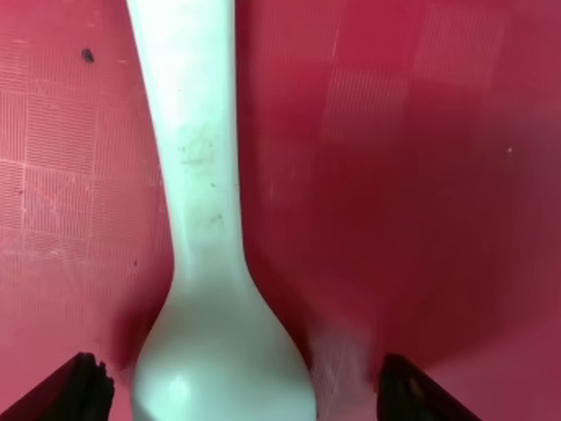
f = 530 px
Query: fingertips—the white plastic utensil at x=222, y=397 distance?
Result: Looks like 5 millimeters.
